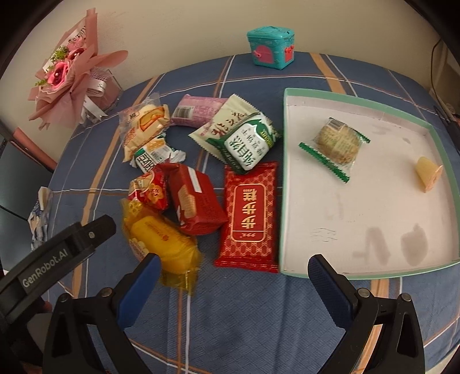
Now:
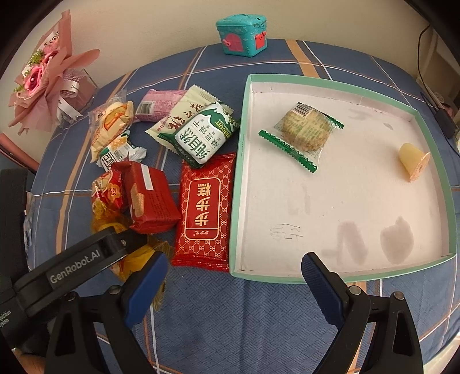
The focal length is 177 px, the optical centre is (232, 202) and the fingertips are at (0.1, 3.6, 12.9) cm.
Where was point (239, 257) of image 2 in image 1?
[283, 258]
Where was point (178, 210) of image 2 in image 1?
[224, 213]
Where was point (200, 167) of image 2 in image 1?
[245, 173]
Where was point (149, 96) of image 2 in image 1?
[186, 101]
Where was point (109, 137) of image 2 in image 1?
[145, 138]
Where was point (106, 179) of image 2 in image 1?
[148, 179]
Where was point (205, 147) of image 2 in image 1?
[251, 154]
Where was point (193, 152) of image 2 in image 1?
[241, 159]
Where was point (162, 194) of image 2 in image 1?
[209, 197]
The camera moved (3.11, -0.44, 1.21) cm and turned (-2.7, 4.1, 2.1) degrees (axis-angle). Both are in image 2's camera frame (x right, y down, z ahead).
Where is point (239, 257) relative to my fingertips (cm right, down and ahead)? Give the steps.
Match in image 1: (283, 258)
Lens distortion: too large to triangulate
Depth by eye ≈ 14.1 cm
Right of the camera = (x - centre x) * depth / focal length = (239 - 232) * 14.1 / 177 = 0.6 cm
Down from the camera = (y - centre y) * depth / focal length = (257 - 202) * 14.1 / 177 = 4.4 cm
Offset = (right, down, depth) - fingertips = (0.6, 4.4, 14.1) - (0.1, 3.6, 12.9) = (0.5, 0.8, 1.2) cm
Between the fingers? maybe
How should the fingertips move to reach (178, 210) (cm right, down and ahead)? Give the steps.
Match in image 1: (224, 213)
Lens distortion: small
Without the rotation = (224, 213) rotated by (2.7, -4.1, -2.1) degrees = (212, 205)
Disparity in x = 212 - 178 = 34 px
Pixels from centre = 212 - 232 = -20 px
Depth = (focal length * move right - pixels from centre * move ahead) / disparity = (177 * 3.11 - (-20) * 1.21) / 34 = (550.47 - (-24.2)) / 34 = 574.67 / 34 = 16.9 cm
Right of the camera ≈ -5.4 cm
Down from the camera ≈ 0.8 cm
Offset = (right, down, depth) - fingertips = (-5.4, 0.8, 16.9) - (0.1, 3.6, 12.9) = (-5.5, -2.8, 4.0) cm
Between the fingers? no
